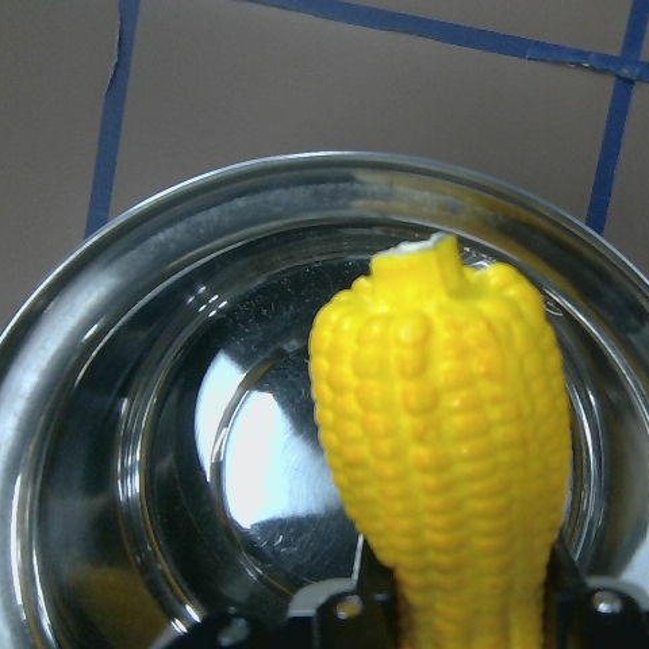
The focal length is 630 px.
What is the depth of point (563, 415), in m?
0.138
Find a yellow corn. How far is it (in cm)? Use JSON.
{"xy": [438, 365], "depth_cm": 12.3}
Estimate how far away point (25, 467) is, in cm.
19.3
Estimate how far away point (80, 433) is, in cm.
21.6
